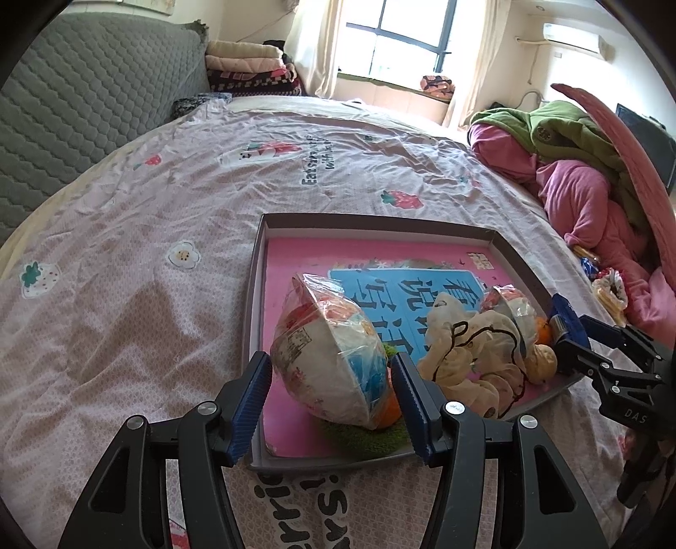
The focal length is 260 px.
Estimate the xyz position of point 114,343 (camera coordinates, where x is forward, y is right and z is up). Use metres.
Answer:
(0.149, -0.174, -0.042)

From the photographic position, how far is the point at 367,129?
2.174 feet

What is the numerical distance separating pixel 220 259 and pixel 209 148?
338 millimetres

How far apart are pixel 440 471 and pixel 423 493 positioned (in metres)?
0.019

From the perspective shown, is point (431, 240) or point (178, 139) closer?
point (431, 240)

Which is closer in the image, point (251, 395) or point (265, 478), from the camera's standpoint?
point (251, 395)

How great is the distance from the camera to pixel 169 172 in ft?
1.105

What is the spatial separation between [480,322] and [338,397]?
0.354ft

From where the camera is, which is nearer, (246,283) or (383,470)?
(383,470)

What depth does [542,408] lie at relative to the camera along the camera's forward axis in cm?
15.8

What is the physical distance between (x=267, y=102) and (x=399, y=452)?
1370 millimetres

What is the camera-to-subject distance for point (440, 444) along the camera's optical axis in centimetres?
6.2

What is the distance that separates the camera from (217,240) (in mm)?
246

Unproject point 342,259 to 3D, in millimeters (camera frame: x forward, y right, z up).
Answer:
(258, 8, 30)

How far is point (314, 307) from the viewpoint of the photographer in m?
0.109

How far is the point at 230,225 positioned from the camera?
266mm

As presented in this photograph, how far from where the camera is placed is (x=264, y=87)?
127.9 centimetres
